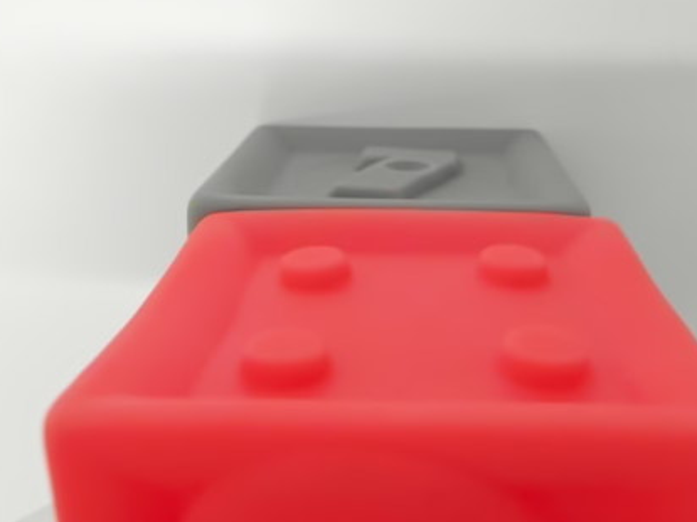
[request] please estimate depth for the spot at pixel (x=283, y=145)
1: 15.4 cm
2: 3.5 cm
3: 7.3 cm
4: 32.4 cm
[reply] 1
[request] Camera-to-spot at pixel (x=32, y=142) range?
1: 8.0 cm
2: 24.5 cm
3: 11.6 cm
4: 16.9 cm
[reply] 4
[request] whats closer to the camera the spot at pixel (x=652, y=63) or the spot at pixel (x=468, y=391)
1: the spot at pixel (x=652, y=63)
2: the spot at pixel (x=468, y=391)
[reply] 2
